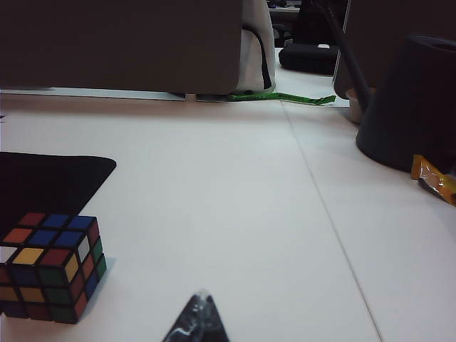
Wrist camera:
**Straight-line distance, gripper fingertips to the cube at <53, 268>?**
16.9 cm

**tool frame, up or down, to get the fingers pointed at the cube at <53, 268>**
down

